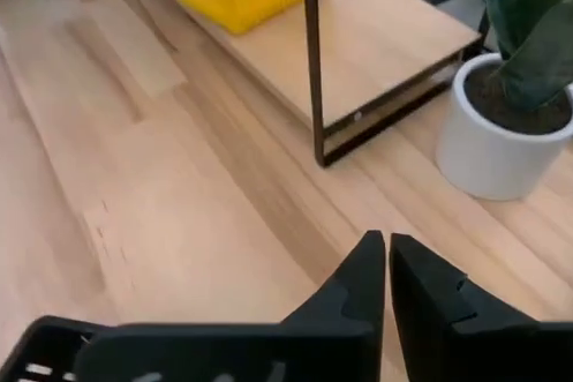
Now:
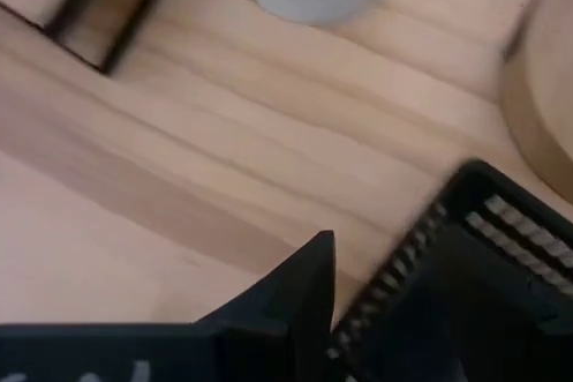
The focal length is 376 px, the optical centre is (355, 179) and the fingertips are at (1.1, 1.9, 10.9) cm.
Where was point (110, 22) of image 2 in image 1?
[345, 138]
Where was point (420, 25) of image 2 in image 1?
[545, 227]
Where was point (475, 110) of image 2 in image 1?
out of view
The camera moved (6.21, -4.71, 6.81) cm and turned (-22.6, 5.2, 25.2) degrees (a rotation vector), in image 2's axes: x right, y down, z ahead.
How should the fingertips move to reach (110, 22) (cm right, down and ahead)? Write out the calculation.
In image 1: (345, 138)
Lens distortion: small
Without the rotation = (345, 138) rotated by (22.6, -5.2, -25.2) degrees = (254, -6)
Disparity in x = 254 - 110 = 144 px
Pixels from centre = 254 - 355 = -101 px
Depth = (focal length * move right - pixels from centre * move ahead) / disparity = (376 * 6.21 - (-101) * 6.81) / 144 = (2334.96 - (-687.81)) / 144 = 3022.77 / 144 = 21.0 cm
Right of the camera ≈ -13.9 cm
Down from the camera ≈ -8.9 cm
Offset = (right, down, depth) - fingertips = (-13.9, -8.9, 21.0) - (1.1, 1.9, 10.9) = (-15.0, -10.8, 10.1) cm
If I closed now, would that point be between the fingertips? no
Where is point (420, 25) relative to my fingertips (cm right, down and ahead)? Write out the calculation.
In image 1: (545, 227)
Lens distortion: small
Without the rotation = (545, 227) rotated by (22.6, -5.2, -25.2) degrees = (485, -1)
Disparity in x = 485 - 420 = 65 px
Pixels from centre = 485 - 355 = 130 px
Depth = (focal length * move right - pixels from centre * move ahead) / disparity = (376 * 6.21 - 130 * 6.81) / 65 = (2334.96 - 885.3) / 65 = 1449.66 / 65 = 22.3 cm
Right of the camera = (x - centre x) * depth / focal length = (420 - 355) * 22.3 / 376 = 3.9 cm
Down from the camera = (y - centre y) * depth / focal length = (25 - 179) * 22.3 / 376 = -9.1 cm
Offset = (right, down, depth) - fingertips = (3.9, -9.1, 22.3) - (1.1, 1.9, 10.9) = (2.8, -11.0, 11.4) cm
If I closed now, would that point be between the fingertips? no
